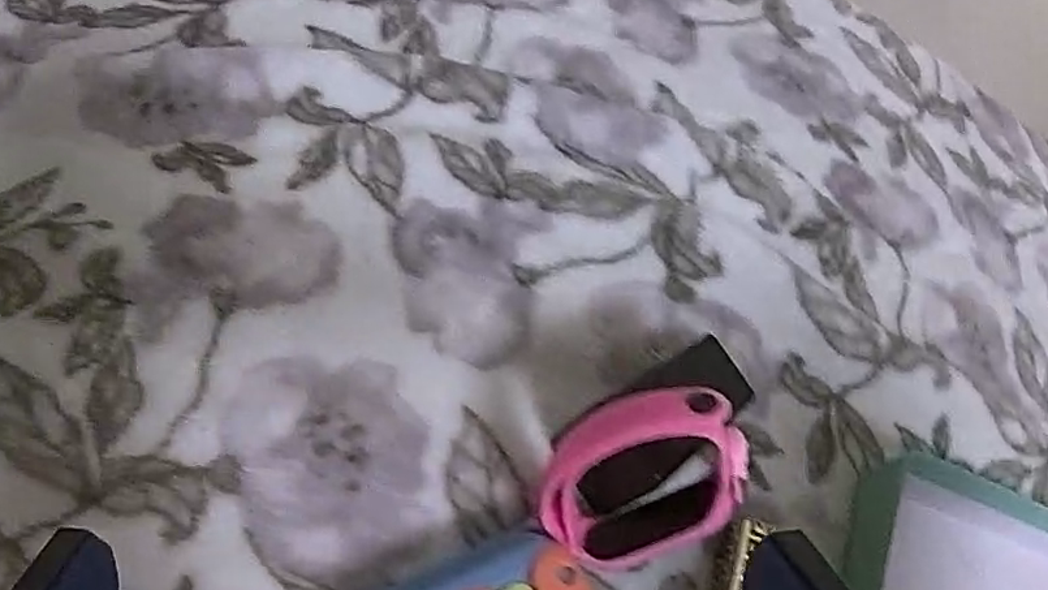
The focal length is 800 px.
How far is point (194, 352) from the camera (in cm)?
24.8
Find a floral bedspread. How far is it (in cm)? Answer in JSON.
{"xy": [193, 158], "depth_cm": 28.1}
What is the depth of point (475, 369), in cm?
26.4
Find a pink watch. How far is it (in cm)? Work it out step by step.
Pixel: (685, 516)
Endpoints: (537, 514), (742, 438)
Apparent size = sqrt((742 - 537)**2 + (514 - 438)**2) = 219 px
Real size ~ 6.0 cm
Depth = focal length * real size / apparent size = 800 * 6.0 / 219 = 21.9 cm
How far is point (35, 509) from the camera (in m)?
0.216
